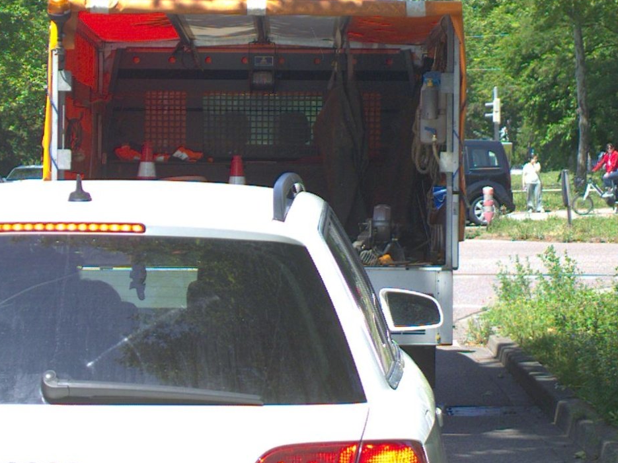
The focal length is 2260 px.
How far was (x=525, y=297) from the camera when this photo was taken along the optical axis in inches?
807

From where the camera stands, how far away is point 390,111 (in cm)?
1501

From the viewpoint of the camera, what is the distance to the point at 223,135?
15.1 metres

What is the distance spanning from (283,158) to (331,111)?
1.45 feet

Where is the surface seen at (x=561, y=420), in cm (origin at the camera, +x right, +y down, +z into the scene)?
(149, 110, 1344)

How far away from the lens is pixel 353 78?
13.6m

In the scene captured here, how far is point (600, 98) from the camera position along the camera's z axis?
72.0 meters

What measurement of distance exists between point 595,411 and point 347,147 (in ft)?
7.55

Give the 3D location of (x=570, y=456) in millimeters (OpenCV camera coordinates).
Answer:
(1345, 1150, 11772)

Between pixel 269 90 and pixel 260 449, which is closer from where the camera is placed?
pixel 260 449

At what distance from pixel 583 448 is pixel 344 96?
375 centimetres

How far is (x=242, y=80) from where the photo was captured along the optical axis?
49.6 ft

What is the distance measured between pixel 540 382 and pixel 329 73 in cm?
246

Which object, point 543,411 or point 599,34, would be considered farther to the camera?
point 599,34

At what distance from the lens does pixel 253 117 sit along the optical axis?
15.0 metres

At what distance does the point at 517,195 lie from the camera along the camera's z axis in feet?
134

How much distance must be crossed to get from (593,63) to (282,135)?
2562 inches

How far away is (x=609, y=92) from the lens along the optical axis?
7590cm

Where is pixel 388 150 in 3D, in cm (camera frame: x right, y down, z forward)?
(52, -53, 1502)

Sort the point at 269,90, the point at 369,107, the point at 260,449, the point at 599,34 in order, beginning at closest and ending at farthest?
the point at 260,449
the point at 369,107
the point at 269,90
the point at 599,34

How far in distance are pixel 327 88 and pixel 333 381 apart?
35.1 ft

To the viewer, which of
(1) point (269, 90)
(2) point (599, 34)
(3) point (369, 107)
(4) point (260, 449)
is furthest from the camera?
(2) point (599, 34)
